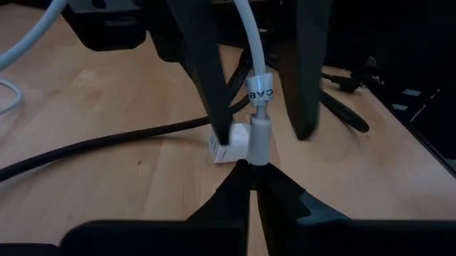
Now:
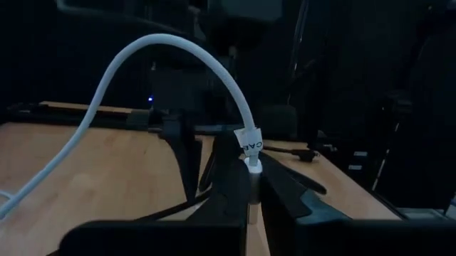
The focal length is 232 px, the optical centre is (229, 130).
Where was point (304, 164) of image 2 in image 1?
[344, 94]
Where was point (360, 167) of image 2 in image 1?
[406, 108]
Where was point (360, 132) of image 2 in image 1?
[422, 66]
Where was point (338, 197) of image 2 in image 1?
[380, 137]
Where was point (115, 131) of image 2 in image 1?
hidden
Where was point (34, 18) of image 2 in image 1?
out of view
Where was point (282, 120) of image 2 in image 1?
moved
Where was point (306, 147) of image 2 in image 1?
[349, 75]
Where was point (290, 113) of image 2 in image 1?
moved
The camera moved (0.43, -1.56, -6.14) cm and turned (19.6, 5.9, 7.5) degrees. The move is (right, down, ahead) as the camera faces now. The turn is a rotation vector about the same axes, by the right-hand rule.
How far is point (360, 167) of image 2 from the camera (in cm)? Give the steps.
In image 1: (406, 108)
Lens distortion: small
Corrected for the turn = (406, 108) rotated by (-19.6, -5.9, -7.5) degrees = (373, 167)
Shift in x = 373 - 360 = 13 px
Pixels from centre = 373 - 229 = 144 px
Depth = (focal length * move right - pixels from centre * move ahead) / shift = (232 * 0.43 - 144 * (-6.14)) / 13 = (99.76 - (-884.16)) / 13 = 983.92 / 13 = 75.7 cm
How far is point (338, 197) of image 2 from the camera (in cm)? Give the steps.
In image 1: (380, 137)
Lens distortion: small
Corrected for the turn = (380, 137) rotated by (-19.6, -5.9, -7.5) degrees = (360, 198)
Shift in x = 360 - 338 = 22 px
Pixels from centre = 360 - 229 = 131 px
Depth = (focal length * move right - pixels from centre * move ahead) / shift = (232 * 0.43 - 131 * (-6.14)) / 22 = (99.76 - (-804.34)) / 22 = 904.1 / 22 = 41.1 cm
